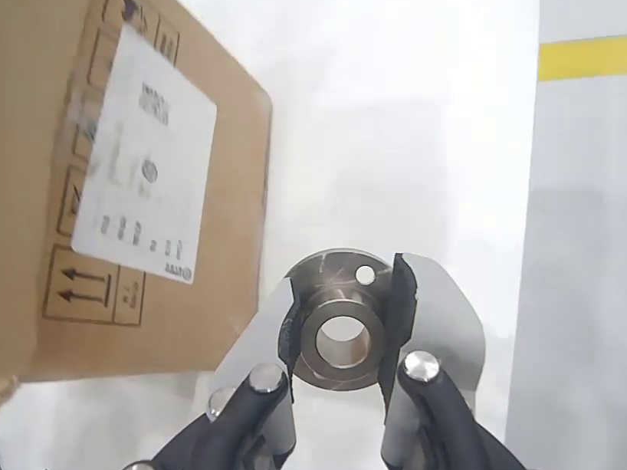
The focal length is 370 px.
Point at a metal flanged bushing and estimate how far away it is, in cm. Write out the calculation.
Pixel: (342, 285)
Edges: (339, 249), (339, 389)
Apparent size = 389 − 249 = 140 px
Actual size ≈ 4.8 cm
Depth = focal length × actual size / apparent size = 370 × 4.8 / 140 = 12.7 cm
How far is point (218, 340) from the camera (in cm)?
25.0
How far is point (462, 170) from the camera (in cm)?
25.0
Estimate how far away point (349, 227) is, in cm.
27.7
